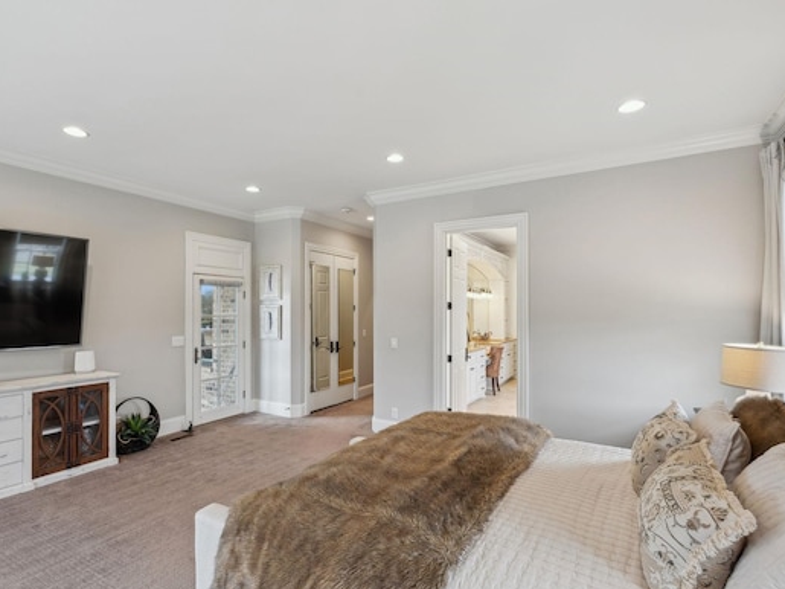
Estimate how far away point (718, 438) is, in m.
1.65
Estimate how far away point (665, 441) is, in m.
1.81
